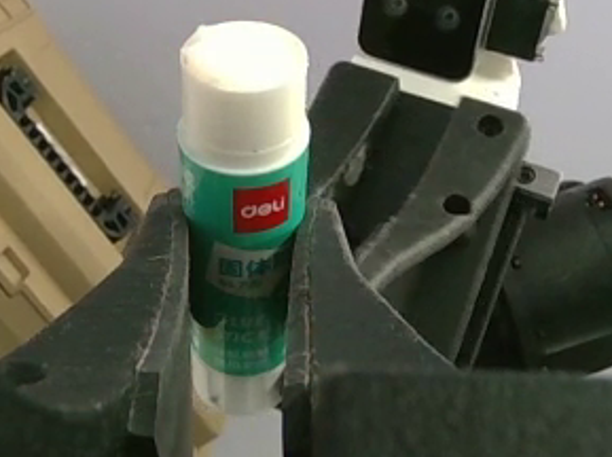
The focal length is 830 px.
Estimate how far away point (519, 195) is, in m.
0.244
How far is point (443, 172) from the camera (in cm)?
22.3
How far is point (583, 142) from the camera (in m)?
0.754
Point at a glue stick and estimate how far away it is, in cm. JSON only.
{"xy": [244, 68], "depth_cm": 11.1}
